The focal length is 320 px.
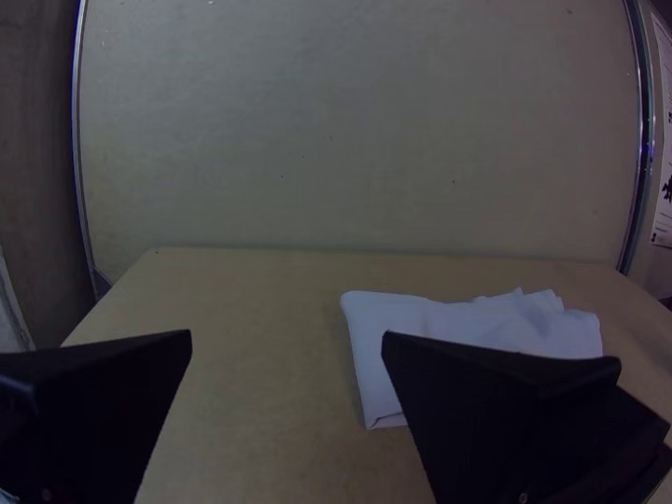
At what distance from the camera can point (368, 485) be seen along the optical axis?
18.3cm

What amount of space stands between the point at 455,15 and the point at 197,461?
76.4 cm

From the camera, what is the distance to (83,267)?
1.818 ft

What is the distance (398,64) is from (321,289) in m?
0.418

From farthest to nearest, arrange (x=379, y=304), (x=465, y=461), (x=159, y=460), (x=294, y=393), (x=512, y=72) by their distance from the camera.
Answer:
(x=512, y=72) → (x=379, y=304) → (x=294, y=393) → (x=159, y=460) → (x=465, y=461)

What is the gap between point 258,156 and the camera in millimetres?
534

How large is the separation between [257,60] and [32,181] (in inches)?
18.47

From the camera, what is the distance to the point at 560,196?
0.642 metres

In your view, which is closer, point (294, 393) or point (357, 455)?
point (357, 455)

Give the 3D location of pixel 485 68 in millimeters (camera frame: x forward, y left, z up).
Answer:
(522, -316, 363)

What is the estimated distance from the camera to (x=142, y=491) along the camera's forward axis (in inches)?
5.52

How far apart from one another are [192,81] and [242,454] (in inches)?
21.70

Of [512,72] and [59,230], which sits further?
[512,72]

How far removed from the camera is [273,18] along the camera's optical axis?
444mm

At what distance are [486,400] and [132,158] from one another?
0.627 m

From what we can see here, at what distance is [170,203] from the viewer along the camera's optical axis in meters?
0.538

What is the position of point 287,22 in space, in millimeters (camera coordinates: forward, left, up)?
(451, 68, 398)

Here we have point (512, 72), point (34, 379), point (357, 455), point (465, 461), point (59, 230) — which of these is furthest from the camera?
point (512, 72)

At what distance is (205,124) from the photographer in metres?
0.498

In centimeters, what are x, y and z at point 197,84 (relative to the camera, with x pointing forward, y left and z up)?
(46.7, 22.9, 29.4)

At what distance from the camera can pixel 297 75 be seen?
0.491m

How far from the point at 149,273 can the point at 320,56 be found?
0.456 metres

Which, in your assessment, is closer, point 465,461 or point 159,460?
point 465,461
